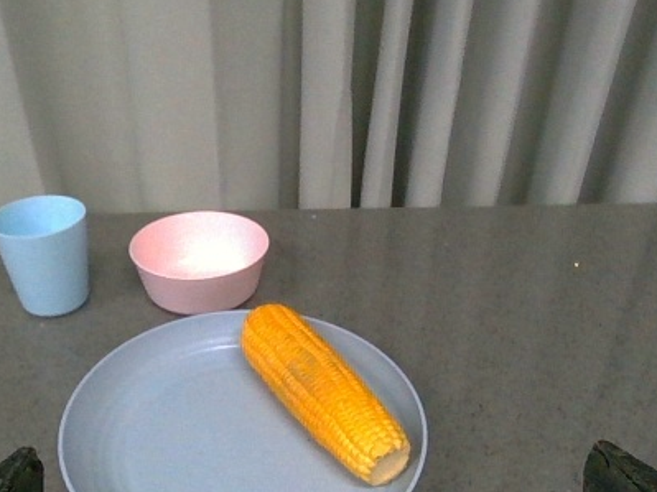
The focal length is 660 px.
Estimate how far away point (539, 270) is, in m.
0.629
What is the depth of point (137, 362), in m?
0.477
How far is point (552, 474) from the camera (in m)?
0.408
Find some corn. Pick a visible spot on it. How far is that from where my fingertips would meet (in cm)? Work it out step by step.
Where the fingertips would meet: pixel (308, 462), depth ≈ 10.0 cm
Corn: pixel (310, 377), depth ≈ 41.6 cm
Ahead = object depth - fingertip depth = 41.6 - 10.0 = 31.6 cm
Right of the fingertips ≈ 2.6 cm
Down from the fingertips ≈ 1.7 cm
Straight-line distance = √(ahead² + right² + down²) = √(31.6² + 2.6² + 1.7²) = 31.8 cm
